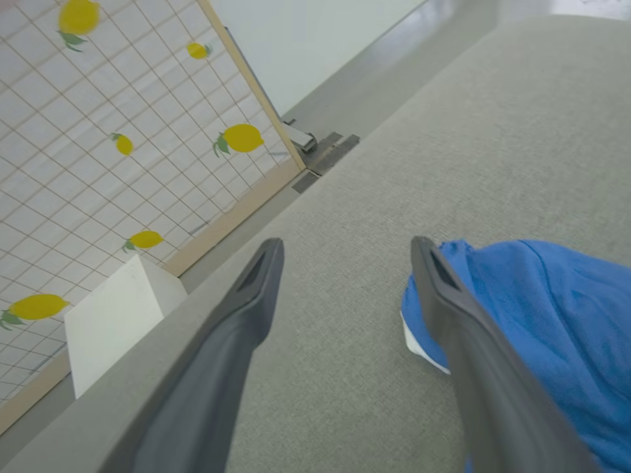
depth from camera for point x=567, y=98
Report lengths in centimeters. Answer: Close to 30 cm.
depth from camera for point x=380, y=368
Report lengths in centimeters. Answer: Close to 23 cm.
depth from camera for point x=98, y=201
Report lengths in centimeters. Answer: Close to 68 cm.
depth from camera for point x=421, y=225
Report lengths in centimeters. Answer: Close to 29 cm.
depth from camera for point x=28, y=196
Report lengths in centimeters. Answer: Close to 60 cm.
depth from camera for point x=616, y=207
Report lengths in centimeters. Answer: Close to 23 cm.
